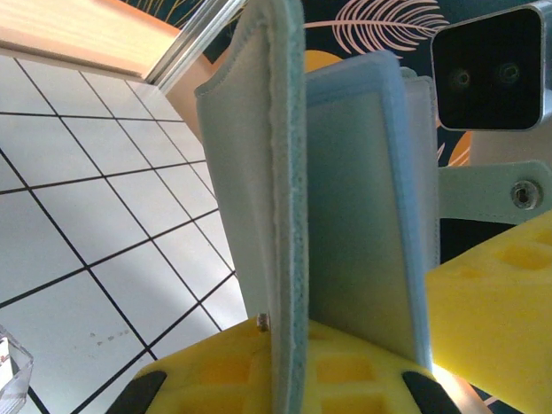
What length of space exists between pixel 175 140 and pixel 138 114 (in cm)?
7.8

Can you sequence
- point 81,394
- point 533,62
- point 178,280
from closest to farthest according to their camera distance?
1. point 533,62
2. point 81,394
3. point 178,280

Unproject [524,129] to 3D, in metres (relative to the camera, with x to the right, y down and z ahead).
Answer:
(0.097, -0.030, 0.137)

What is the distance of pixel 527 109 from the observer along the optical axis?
5.23 inches

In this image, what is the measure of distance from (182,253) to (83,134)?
0.675ft

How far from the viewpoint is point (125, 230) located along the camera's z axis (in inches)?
16.24

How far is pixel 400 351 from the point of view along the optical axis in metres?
0.07

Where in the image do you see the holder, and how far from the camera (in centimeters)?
[288,169], 5.2 centimeters

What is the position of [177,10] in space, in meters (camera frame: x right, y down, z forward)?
(-0.183, -0.367, 0.646)

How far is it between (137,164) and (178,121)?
21.4 centimetres

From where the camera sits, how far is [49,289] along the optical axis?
11.92 inches

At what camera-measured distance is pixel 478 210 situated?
0.467 ft

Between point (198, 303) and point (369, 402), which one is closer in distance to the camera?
point (369, 402)

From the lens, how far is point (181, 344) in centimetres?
37.4

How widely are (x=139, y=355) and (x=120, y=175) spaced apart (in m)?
0.24

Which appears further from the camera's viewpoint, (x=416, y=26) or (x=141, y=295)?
(x=416, y=26)

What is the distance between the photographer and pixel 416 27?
0.61 m

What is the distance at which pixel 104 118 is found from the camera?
1.702ft
